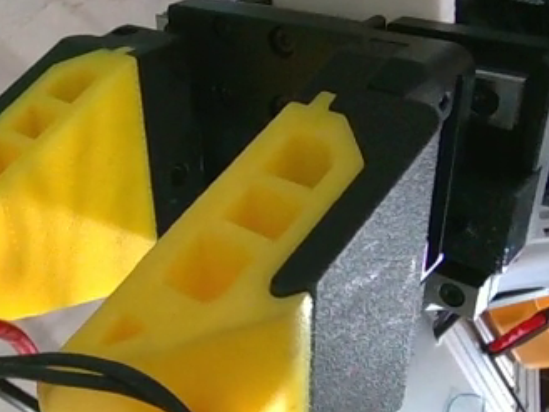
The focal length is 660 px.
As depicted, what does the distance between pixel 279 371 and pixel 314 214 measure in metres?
0.022

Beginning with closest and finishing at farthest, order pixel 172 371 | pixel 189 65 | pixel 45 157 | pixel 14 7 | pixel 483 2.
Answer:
pixel 172 371, pixel 45 157, pixel 189 65, pixel 483 2, pixel 14 7

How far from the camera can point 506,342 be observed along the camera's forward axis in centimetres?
86.5

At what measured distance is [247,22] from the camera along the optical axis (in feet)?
0.443

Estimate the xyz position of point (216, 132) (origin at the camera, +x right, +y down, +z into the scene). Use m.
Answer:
(-0.014, -0.017, 0.155)

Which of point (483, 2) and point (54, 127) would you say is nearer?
point (54, 127)

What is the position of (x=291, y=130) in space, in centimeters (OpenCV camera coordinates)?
(0.2, -1.2, 10.4)

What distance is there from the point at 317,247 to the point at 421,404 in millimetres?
618

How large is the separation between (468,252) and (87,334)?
0.079m

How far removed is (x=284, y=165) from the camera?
10.3 centimetres

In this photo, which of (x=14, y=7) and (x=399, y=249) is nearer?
(x=399, y=249)

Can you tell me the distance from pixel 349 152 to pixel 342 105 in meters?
0.011

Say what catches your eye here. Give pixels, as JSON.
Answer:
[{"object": "black cable", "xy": [125, 384]}]

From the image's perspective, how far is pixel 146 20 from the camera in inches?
19.36

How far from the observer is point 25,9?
0.390 metres

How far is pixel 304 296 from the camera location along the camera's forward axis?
0.271 ft

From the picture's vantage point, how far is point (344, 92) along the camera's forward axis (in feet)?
0.353

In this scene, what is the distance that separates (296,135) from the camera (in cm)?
10.3
